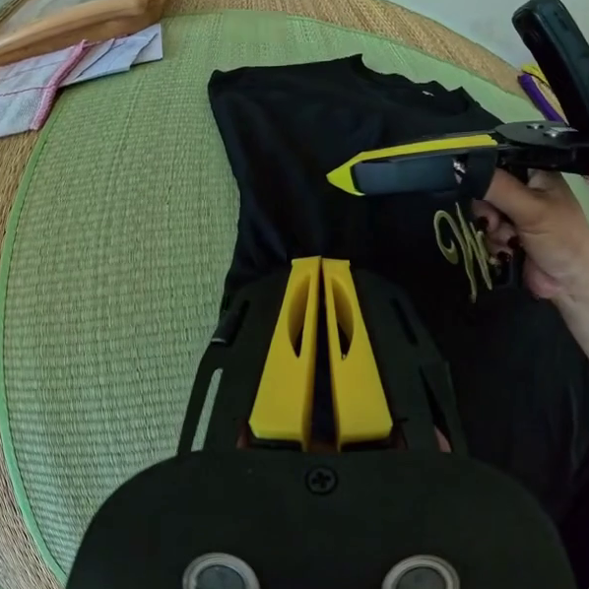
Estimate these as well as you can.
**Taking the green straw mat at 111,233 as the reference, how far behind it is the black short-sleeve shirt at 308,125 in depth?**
approx. 6.5 cm

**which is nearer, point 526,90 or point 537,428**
point 537,428

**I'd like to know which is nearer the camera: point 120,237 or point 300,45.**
point 120,237

